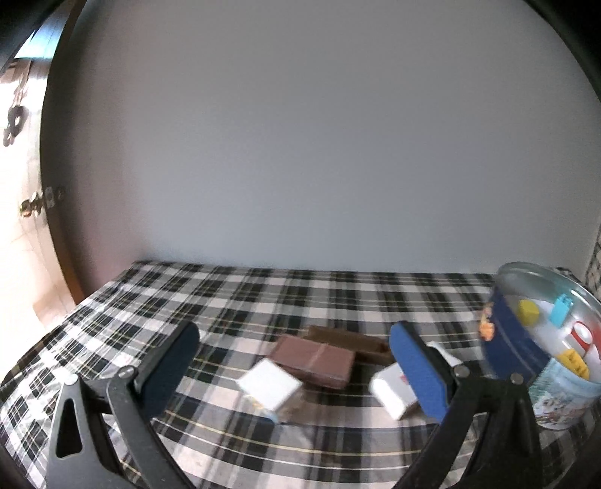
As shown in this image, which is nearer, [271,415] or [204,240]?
[271,415]

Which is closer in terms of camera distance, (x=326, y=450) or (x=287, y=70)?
(x=326, y=450)

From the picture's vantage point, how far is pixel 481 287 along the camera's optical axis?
0.978ft

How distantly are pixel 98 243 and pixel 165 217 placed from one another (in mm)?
293

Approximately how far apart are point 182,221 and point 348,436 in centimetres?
42.1

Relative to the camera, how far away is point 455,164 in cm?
28.0

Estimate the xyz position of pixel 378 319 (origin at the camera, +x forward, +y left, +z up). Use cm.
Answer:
(26.5, -10.5, -7.5)

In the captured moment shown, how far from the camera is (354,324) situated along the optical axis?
25.9 centimetres

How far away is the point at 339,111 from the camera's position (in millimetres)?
286

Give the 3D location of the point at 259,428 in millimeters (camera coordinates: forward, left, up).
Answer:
(143, 27, -133)

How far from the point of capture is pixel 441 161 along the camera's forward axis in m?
0.28

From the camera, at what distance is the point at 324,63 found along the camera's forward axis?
25.5 cm

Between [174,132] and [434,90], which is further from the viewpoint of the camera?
[174,132]

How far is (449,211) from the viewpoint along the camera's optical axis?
12.34 inches

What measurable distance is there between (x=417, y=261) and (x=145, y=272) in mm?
512

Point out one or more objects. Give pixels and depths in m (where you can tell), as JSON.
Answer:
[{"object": "round tin", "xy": [507, 350]}, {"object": "red tape roll", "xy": [584, 334]}, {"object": "knob", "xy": [32, 205]}, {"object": "brown box", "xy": [313, 361], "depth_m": 0.188}, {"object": "small white box", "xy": [270, 383], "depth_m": 0.152}, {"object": "larger white box", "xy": [392, 391], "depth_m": 0.143}]

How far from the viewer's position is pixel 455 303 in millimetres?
272

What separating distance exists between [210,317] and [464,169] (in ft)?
1.46
